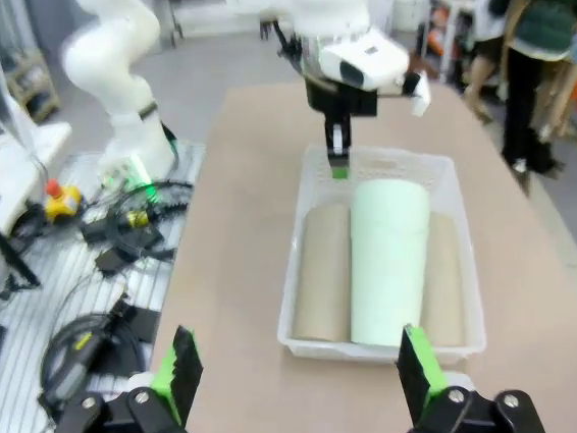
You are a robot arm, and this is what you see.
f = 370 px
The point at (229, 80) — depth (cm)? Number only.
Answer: 284.1
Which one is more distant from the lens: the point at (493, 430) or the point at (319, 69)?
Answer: point at (319, 69)
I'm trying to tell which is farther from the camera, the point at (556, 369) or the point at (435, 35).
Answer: point at (435, 35)
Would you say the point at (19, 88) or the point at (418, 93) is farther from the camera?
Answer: point at (19, 88)
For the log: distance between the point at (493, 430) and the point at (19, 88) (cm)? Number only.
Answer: 341.6
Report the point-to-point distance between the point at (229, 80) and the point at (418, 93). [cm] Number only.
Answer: 270.6
